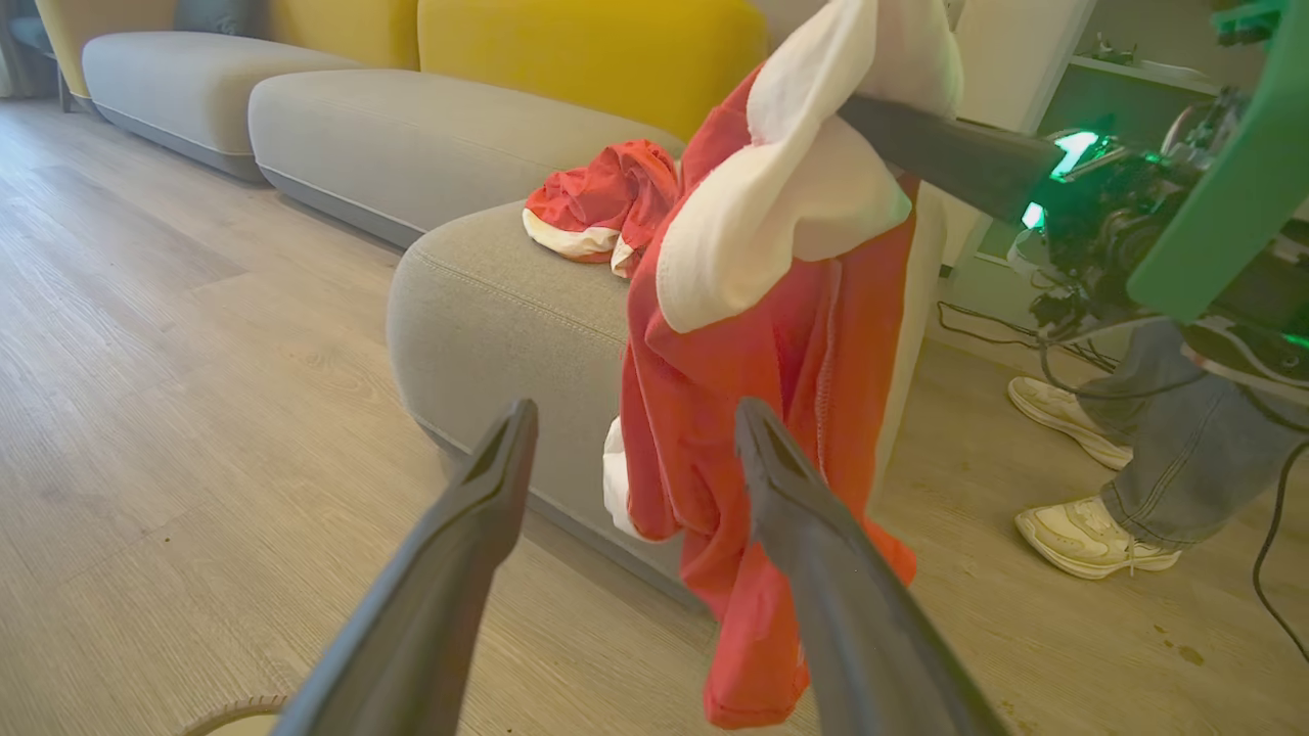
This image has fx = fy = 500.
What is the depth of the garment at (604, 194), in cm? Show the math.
Real size ≈ 13.8 cm
Opposite edges: (568, 256), (637, 140)
Apparent size = √((637 − 568)² + (256 − 140)²) = 135 px
Depth = focal length × real size / apparent size = 500 × 13.8 / 135 = 51.1 cm
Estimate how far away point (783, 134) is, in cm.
14.0
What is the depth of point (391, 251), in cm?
131.7
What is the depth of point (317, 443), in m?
0.748
